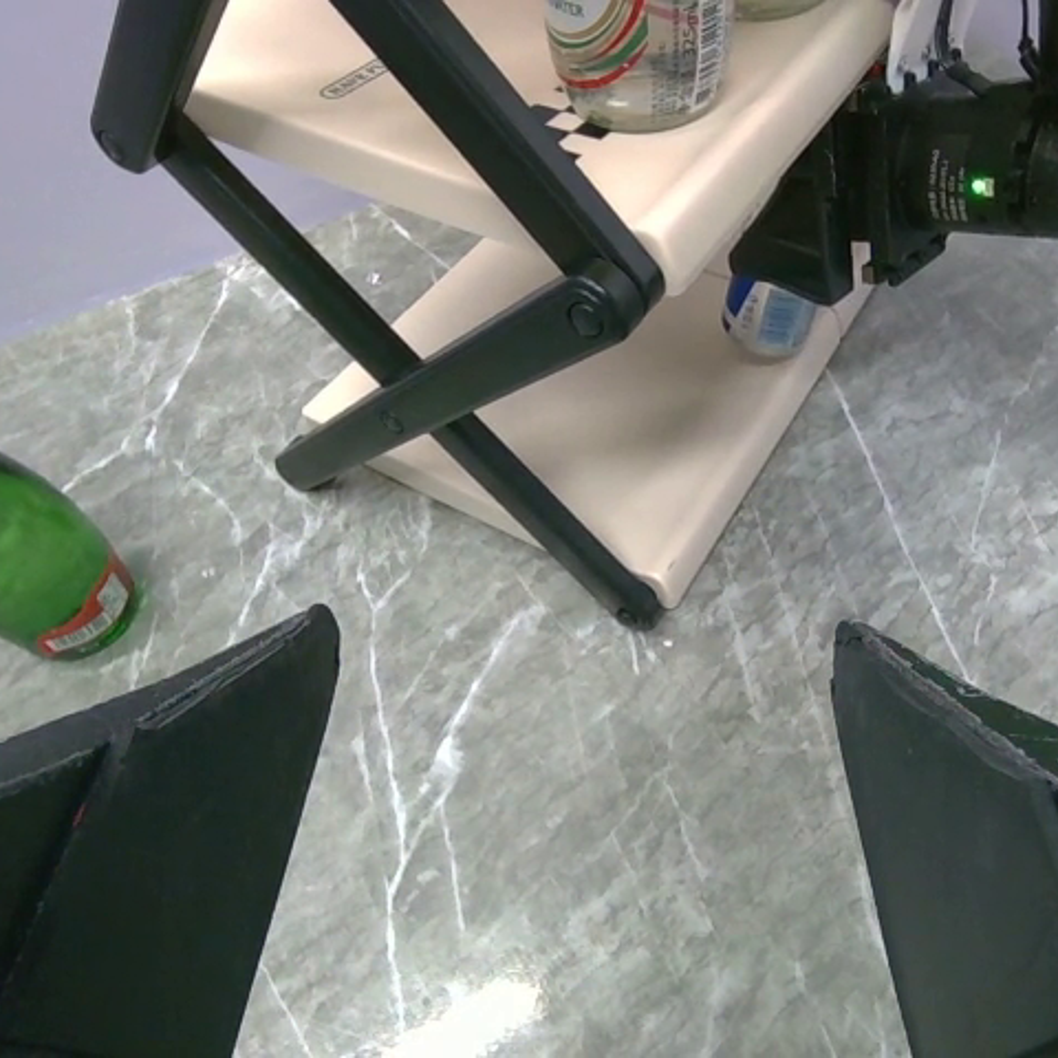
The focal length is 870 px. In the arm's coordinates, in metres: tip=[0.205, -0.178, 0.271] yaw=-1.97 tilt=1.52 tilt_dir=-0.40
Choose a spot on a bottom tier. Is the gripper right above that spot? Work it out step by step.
Bottom tier: at (655, 430)
Going straight down, the gripper lands at: (612, 952)
Gap right in the image ≈ 0.021 m
Gap up in the image ≈ 0.267 m
Image right, in the arm's axes = (cos(yaw), sin(yaw)) = (cos(-1.97), sin(-1.97)) = (-0.389, -0.921)
Image up, in the arm's axes = (-sin(yaw), cos(yaw)) = (0.921, -0.389)
Move = gap right × image right + gap up × image up = 0.021 × (-0.389, -0.921) + 0.267 × (0.921, -0.389) = (0.238, -0.123) m
Target = tip + move = (0.205, -0.178) + (0.238, -0.123) = (0.443, -0.301) m
Distance to move = √(0.238² + (-0.123)²) = 0.268 m
Lined up (within 0.02 m)? 0.268 ≥ 0.02, so no
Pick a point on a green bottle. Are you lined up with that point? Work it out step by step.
Green bottle: at (9, 552)
Going straight down, the gripper lands at: (612, 952)
Gap right in the image ≈ -0.269 m
Gap up in the image ≈ 0.143 m
Image right, in the arm's axes = (cos(yaw), sin(yaw)) = (cos(-1.97), sin(-1.97)) = (-0.389, -0.921)
Image up, in the arm's axes = (-sin(yaw), cos(yaw)) = (0.921, -0.389)
Move = gap right × image right + gap up × image up = -0.269 × (-0.389, -0.921) + 0.143 × (0.921, -0.389) = (0.236, 0.192) m
Target = tip + move = (0.205, -0.178) + (0.236, 0.192) = (0.441, 0.014) m
Distance to move = √(0.236² + 0.192²) = 0.304 m
Lined up (within 0.02 m)? 0.304 ≥ 0.02, so no
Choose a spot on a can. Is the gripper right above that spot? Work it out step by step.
Can: at (768, 318)
Going straight down, the gripper lands at: (612, 952)
Gap right in the image ≈ 0.084 m
Gap up in the image ≈ 0.312 m
Image right, in the arm's axes = (cos(yaw), sin(yaw)) = (cos(-1.97), sin(-1.97)) = (-0.389, -0.921)
Image up, in the arm's axes = (-sin(yaw), cos(yaw)) = (0.921, -0.389)
Move = gap right × image right + gap up × image up = 0.084 × (-0.389, -0.921) + 0.312 × (0.921, -0.389) = (0.255, -0.199) m
Target = tip + move = (0.205, -0.178) + (0.255, -0.199) = (0.460, -0.377) m
Distance to move = √(0.255² + (-0.199)²) = 0.323 m
Lined up (within 0.02 m)? 0.323 ≥ 0.02, so no
